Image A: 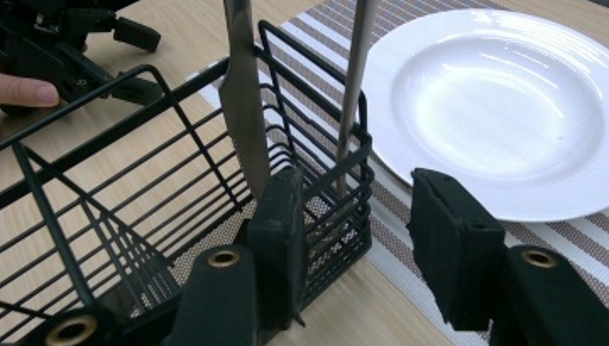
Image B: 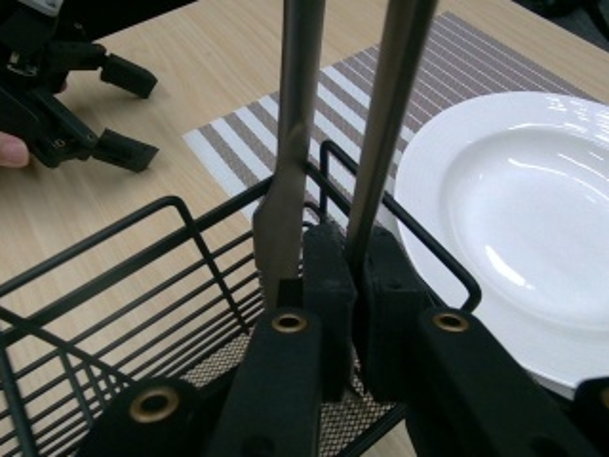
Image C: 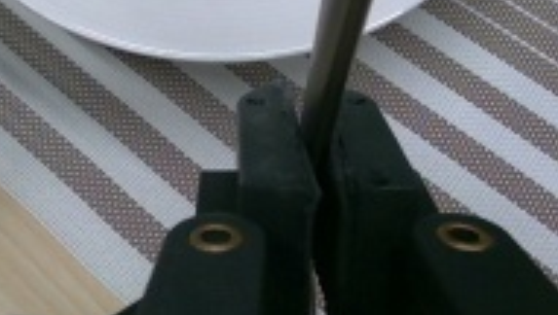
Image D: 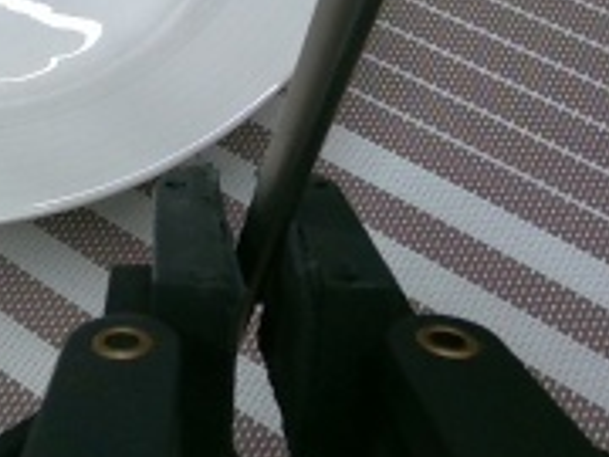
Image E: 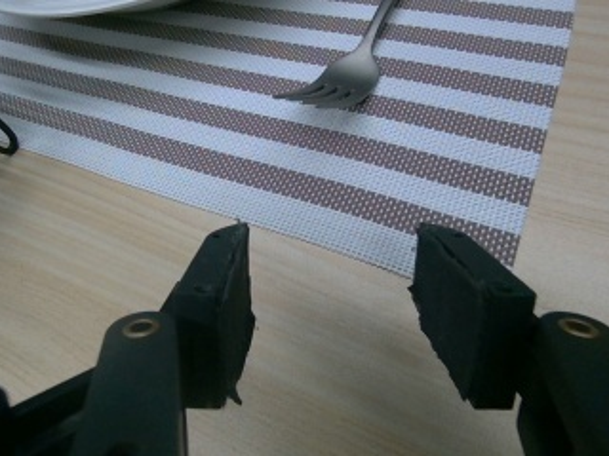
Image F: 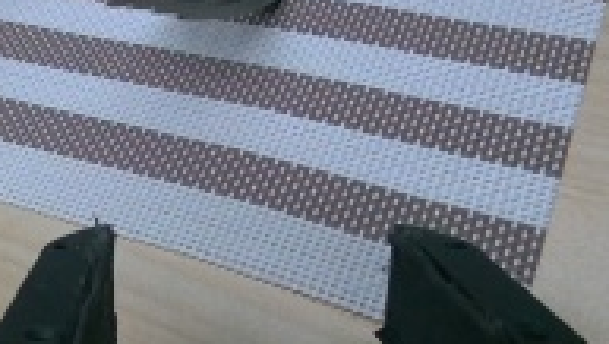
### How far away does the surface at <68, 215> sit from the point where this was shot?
Close to 0.138 m.

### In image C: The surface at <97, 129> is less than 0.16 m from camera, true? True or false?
False

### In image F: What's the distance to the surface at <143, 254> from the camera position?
The depth is 0.132 m.

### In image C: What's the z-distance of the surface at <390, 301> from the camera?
I'd estimate 0.079 m.

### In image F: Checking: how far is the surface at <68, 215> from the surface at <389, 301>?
roughly 0.071 m

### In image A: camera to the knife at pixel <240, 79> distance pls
Close to 0.172 m.

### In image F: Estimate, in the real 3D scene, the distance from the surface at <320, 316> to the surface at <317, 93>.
Around 0.051 m, point to point.

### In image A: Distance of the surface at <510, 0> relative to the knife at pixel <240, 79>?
Best guess: 0.354 m.

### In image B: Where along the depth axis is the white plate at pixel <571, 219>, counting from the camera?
I'd estimate 0.272 m.

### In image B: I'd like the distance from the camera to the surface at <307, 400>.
Roughly 0.054 m from the viewpoint.

